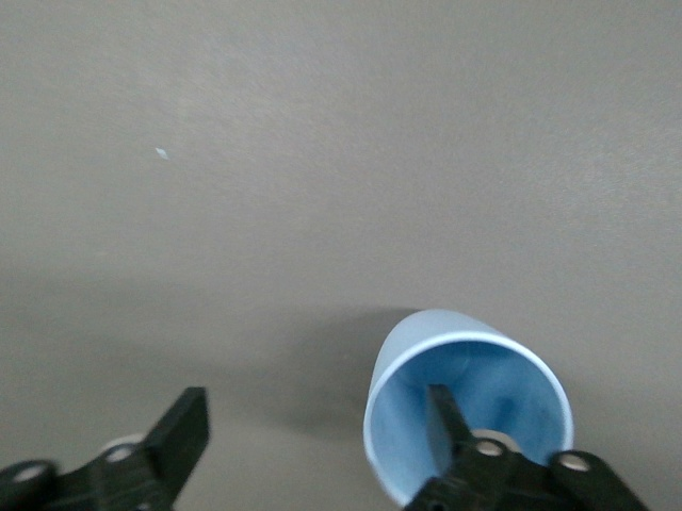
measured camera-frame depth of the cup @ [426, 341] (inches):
7.0
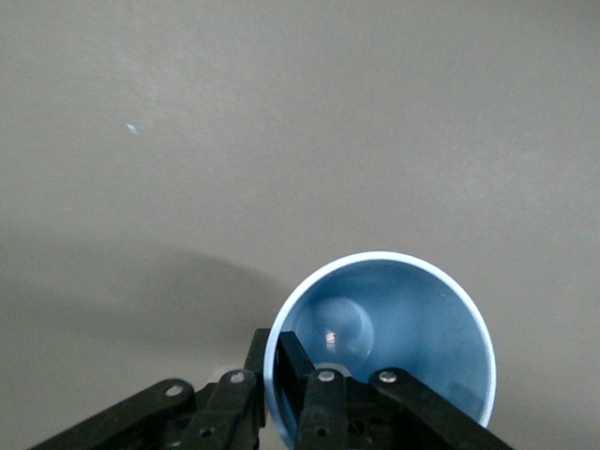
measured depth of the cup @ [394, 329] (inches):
7.5
